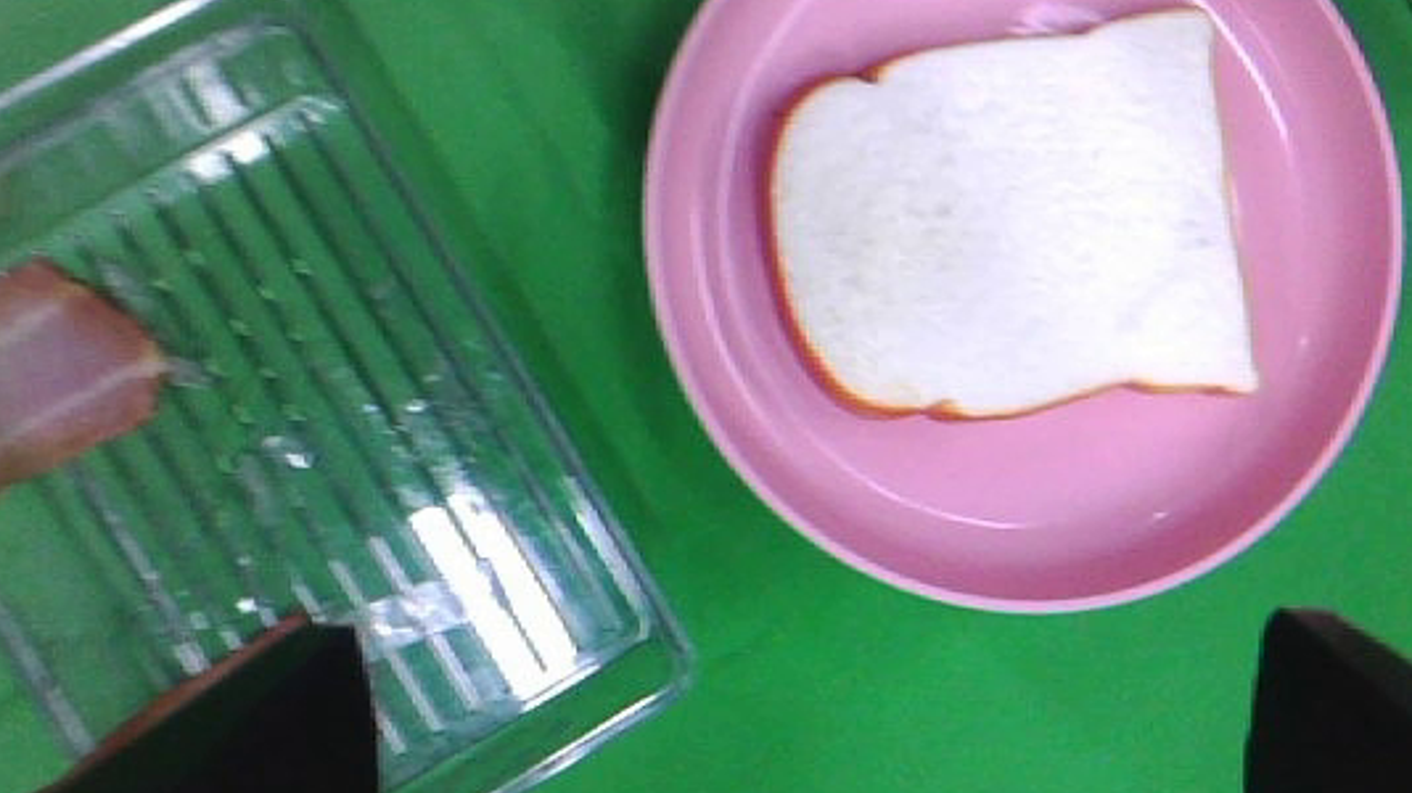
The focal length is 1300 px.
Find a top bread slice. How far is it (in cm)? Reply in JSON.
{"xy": [1000, 215], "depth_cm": 35.3}
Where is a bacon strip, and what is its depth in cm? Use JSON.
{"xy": [64, 371], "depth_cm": 33.8}
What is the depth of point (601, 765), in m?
0.364
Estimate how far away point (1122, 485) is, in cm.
37.8
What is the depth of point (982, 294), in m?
0.352
